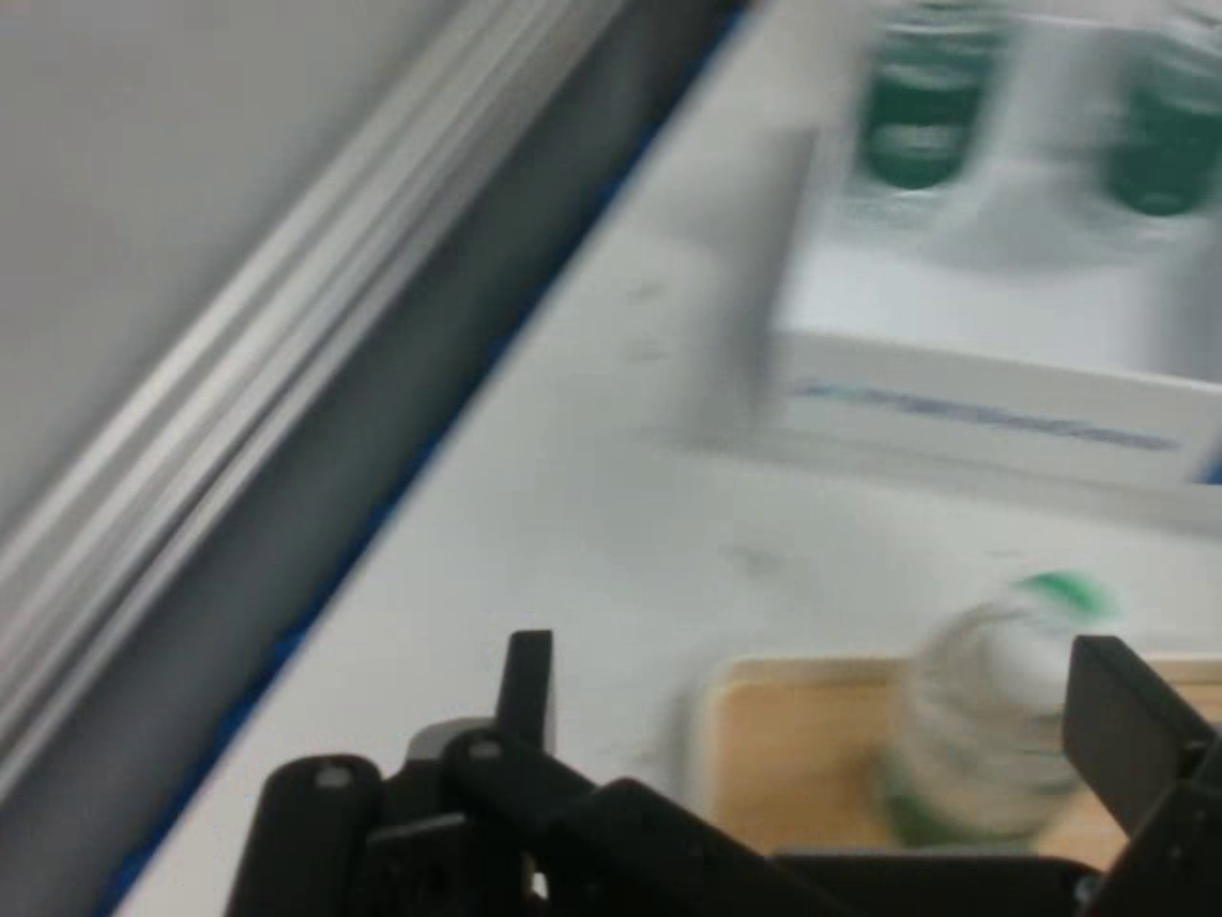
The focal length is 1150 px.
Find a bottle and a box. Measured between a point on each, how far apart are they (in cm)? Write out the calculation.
Bottle: pixel (940, 46), depth ≈ 49.7 cm
Box: pixel (1003, 319), depth ≈ 53.3 cm
Difference across the image ≈ 11.9 cm
Depth difference = 53.3 - 49.7 = 3.6 cm
Straight-line distance = sqrt(difference across the image^2 + depth difference^2) = sqrt(11.9^2 + 3.6^2) = 12.4 cm
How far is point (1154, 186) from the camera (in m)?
0.535
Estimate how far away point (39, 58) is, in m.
0.461
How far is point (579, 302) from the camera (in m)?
0.555
